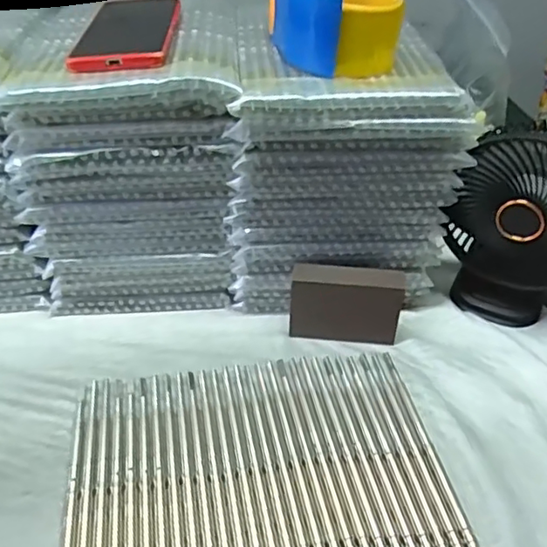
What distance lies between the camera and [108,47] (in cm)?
67.2

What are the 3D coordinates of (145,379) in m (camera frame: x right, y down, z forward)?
(-0.109, 0.090, 0.497)

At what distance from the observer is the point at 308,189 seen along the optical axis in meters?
0.49

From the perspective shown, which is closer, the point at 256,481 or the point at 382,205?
the point at 256,481

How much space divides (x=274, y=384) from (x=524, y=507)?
0.684 feet

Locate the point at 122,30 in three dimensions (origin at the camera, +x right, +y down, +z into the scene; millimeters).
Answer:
(-180, -289, 703)

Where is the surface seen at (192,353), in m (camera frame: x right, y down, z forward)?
(-0.073, 0.072, 0.527)

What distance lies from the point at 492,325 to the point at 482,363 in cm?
4.9

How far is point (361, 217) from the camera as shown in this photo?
0.51m

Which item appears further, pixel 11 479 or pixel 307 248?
pixel 307 248

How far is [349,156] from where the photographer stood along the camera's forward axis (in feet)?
1.57

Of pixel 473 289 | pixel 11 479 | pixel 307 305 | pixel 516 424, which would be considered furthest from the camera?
pixel 473 289

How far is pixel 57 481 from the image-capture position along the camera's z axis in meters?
0.41

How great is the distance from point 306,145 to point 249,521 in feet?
0.94

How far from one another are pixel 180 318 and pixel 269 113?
225 millimetres

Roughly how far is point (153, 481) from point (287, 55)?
0.35 meters

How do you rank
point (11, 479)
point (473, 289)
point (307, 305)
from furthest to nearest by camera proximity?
point (473, 289) > point (307, 305) > point (11, 479)

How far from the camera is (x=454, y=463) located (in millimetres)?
434

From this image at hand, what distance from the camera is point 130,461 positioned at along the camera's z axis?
0.43m

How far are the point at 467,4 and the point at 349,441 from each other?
509mm

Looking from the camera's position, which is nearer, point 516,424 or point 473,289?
point 516,424

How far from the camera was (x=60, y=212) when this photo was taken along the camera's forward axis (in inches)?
19.91

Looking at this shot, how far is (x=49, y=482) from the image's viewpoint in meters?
0.41
